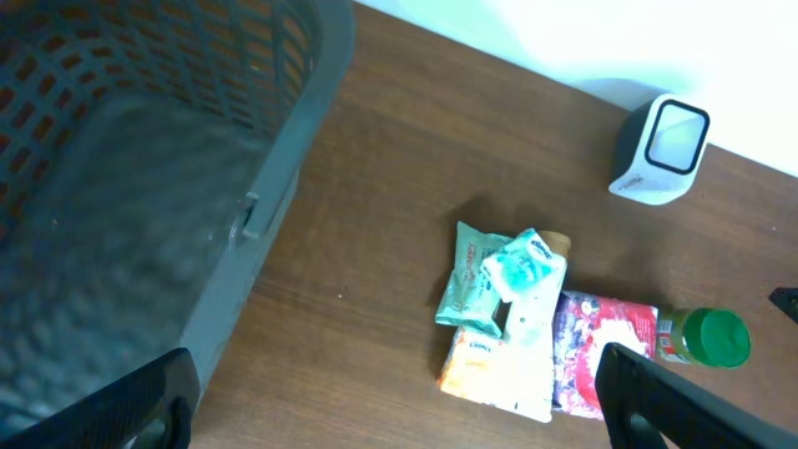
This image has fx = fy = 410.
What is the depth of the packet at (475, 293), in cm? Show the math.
Physical size ≈ 11.3 cm
Opposite edges: (468, 326), (489, 234)
Size in pixels = √((489 - 468)² + (326 - 234)²) = 94 px
Depth = focal length · physical size / size in pixels = 410 · 11.3 / 94 = 49.3 cm
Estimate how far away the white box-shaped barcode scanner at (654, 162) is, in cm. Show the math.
Physical size ≈ 13.9 cm
Opposite edges: (642, 201), (676, 97)
Size in pixels = √((676 - 642)² + (201 - 97)²) = 109 px
Depth = focal length · physical size / size in pixels = 410 · 13.9 / 109 = 52.3 cm
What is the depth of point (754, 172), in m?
0.625
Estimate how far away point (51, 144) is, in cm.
39.4
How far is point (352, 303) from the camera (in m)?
0.472
